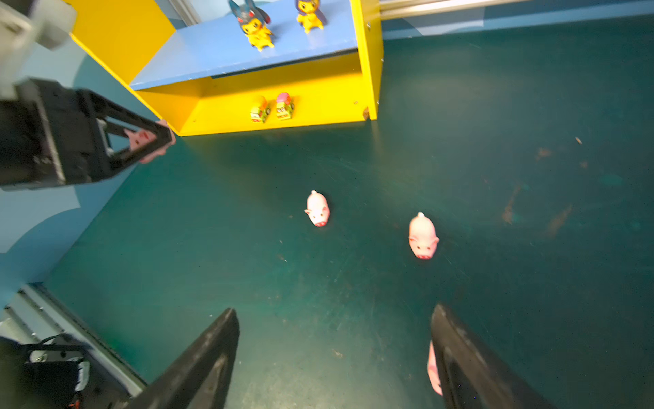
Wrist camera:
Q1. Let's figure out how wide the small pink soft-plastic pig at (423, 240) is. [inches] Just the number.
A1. 1.3

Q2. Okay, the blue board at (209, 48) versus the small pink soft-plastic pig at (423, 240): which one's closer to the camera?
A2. small pink soft-plastic pig

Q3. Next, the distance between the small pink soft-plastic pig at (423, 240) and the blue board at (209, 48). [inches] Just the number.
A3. 20.9

